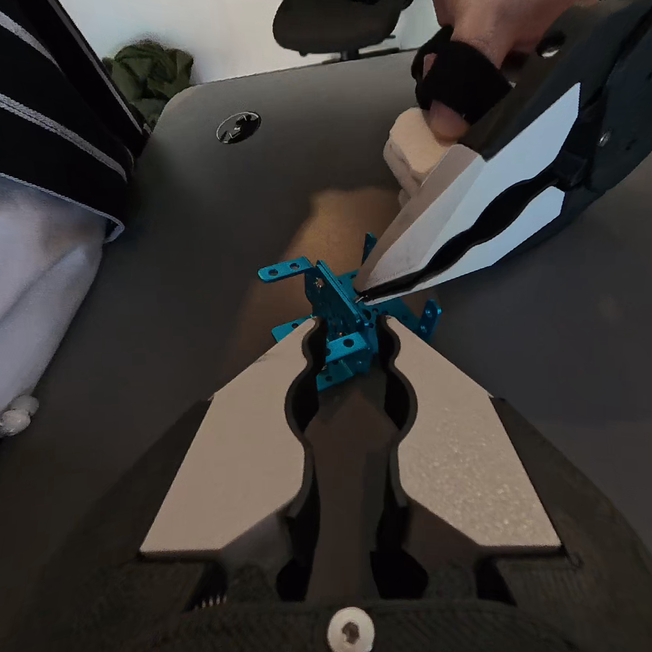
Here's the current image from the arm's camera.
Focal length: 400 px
What's the range from the camera to the spot at [539, 167]?
(A) 3.5 cm
(B) 15.1 cm
(C) 1.7 cm
(D) 7.2 cm
(B)
What's the spatial distance between the tiny screw near [360, 298] and the dark grey worktop near [604, 394]?
(A) 16.6 cm
(B) 6.7 cm
(C) 26.1 cm
(D) 10.6 cm
(D)
Taking 7 cm as the threshold, is the dark grey worktop near [604, 394] beyond it from the camera?
(A) Yes
(B) No
(A)
which one closer to camera, the spot at [240, 232] or the spot at [357, 454]?
(A) the spot at [240, 232]
(B) the spot at [357, 454]
(B)
